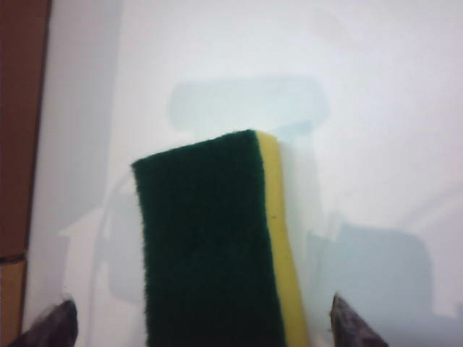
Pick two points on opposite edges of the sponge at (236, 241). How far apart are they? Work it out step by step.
Physical size ≈ 7.1 cm
Endpoints: (144, 249), (286, 237)
Size in pixels = √((286 − 144)² + (249 − 237)²) = 143 px
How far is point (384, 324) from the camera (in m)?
0.138
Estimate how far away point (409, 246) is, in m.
0.136
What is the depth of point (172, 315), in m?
0.154
